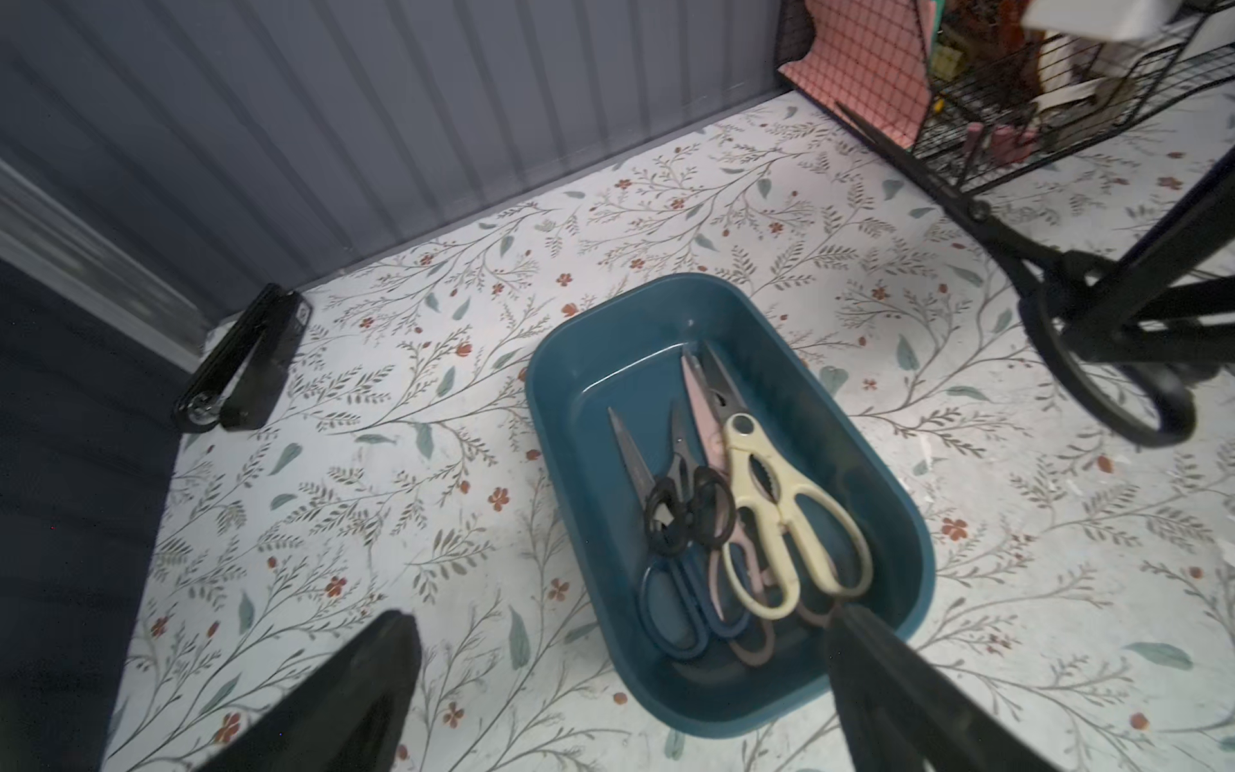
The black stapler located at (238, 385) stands 3.6 centimeters high.
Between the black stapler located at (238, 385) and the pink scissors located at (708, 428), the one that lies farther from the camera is the black stapler.
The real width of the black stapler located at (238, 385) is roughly 7.1 centimeters.
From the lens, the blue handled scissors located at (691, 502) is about 26.9 centimeters away.
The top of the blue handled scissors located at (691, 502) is 3.3 centimeters above the table.
